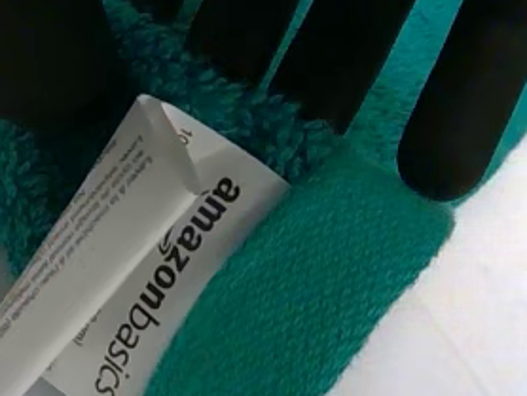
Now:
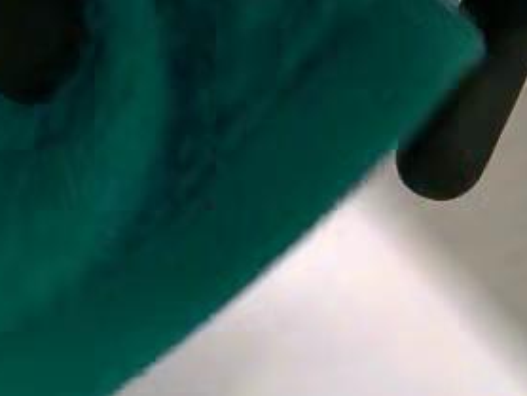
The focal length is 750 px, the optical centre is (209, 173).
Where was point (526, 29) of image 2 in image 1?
on the gripper
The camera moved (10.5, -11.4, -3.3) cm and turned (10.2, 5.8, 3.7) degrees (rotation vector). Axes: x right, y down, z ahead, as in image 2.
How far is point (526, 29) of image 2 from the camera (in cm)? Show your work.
Match in image 1: it moves with the camera, so can't triangulate
Depth: about 11.6 cm
